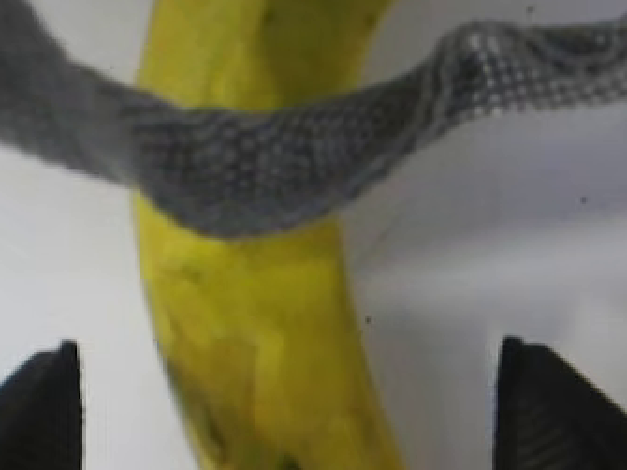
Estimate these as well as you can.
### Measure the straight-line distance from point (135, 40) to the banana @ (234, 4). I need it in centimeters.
Looks like 3.1 centimeters.

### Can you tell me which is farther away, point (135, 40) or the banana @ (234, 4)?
Point (135, 40) is farther.

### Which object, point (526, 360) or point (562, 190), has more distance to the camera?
Point (562, 190), I'd say.

